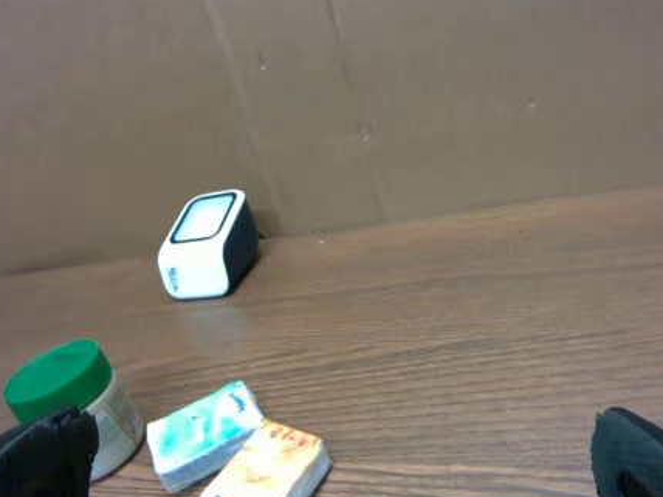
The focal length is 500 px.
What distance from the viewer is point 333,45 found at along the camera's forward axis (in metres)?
0.572

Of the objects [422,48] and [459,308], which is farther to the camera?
[422,48]

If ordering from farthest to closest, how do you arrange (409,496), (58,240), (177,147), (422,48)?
(58,240) > (177,147) > (422,48) > (409,496)

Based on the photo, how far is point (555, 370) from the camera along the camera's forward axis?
0.342 metres

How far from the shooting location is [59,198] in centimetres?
80.5

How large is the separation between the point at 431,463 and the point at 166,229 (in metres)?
0.583

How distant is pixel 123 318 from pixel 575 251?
1.680 feet

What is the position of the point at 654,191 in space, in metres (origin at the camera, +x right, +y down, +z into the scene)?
(0.356, -0.063, 0.534)

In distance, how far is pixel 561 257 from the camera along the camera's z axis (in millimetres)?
466

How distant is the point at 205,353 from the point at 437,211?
1.082 ft

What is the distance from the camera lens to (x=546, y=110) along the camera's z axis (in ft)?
1.782

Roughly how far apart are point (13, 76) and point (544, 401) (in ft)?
2.578

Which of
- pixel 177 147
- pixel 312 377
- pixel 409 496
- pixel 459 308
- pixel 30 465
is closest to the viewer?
pixel 30 465

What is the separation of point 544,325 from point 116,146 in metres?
0.615

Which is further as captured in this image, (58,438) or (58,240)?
(58,240)

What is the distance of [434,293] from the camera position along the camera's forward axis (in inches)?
18.68

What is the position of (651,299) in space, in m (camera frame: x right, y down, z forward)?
(0.250, 0.040, 0.380)

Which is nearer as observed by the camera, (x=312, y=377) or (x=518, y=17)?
(x=312, y=377)

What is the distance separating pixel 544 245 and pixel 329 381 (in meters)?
0.259

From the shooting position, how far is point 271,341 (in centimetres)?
47.8

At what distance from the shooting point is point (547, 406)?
31.7 cm

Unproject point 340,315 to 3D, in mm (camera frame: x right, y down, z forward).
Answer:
(9, 64, 486)

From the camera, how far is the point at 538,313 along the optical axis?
1.322ft
